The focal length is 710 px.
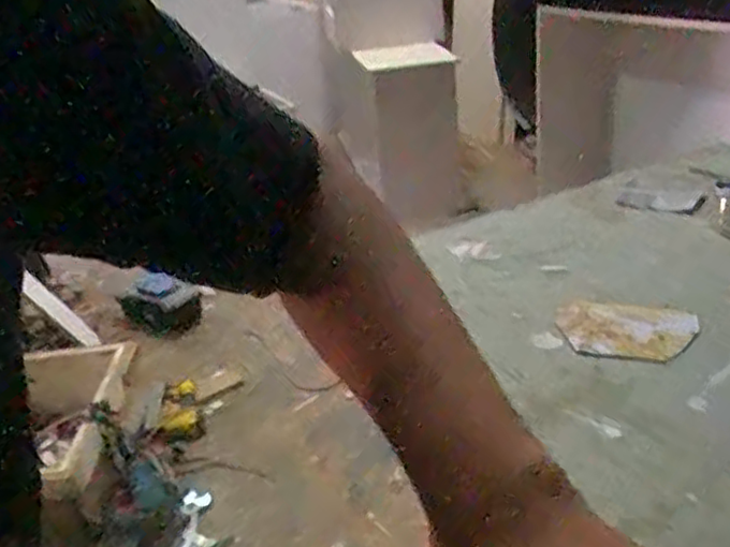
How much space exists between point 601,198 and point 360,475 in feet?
3.288

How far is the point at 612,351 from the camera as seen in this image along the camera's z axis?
76.7 cm

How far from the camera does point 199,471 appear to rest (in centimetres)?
191.9

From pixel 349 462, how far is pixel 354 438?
0.266 feet

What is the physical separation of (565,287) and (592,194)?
322mm

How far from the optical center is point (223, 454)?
1995 millimetres

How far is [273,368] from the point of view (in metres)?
2.254

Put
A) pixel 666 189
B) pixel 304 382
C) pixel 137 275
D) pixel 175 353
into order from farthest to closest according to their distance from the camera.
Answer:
pixel 137 275 > pixel 175 353 > pixel 304 382 > pixel 666 189

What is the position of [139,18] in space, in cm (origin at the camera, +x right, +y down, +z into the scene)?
(-9.4, -10.6, 30.2)

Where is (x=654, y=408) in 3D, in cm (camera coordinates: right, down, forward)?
(28.2, 13.2, 67.6)

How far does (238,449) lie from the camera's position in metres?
1.985

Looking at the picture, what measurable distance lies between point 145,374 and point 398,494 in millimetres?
987

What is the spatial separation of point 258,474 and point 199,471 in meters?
0.157

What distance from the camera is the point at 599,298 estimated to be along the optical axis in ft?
2.805

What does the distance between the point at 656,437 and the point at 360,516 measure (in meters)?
1.159

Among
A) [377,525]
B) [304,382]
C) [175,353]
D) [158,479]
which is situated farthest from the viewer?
[175,353]

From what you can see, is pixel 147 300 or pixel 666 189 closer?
pixel 666 189

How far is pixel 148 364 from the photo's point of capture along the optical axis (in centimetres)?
232.4

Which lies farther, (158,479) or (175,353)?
(175,353)

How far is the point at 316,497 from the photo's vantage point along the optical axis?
5.893 ft

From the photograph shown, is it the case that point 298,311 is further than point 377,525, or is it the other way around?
point 377,525

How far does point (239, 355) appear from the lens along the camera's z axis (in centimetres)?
234.6

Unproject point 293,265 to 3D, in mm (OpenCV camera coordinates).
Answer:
(-37, -4, 372)
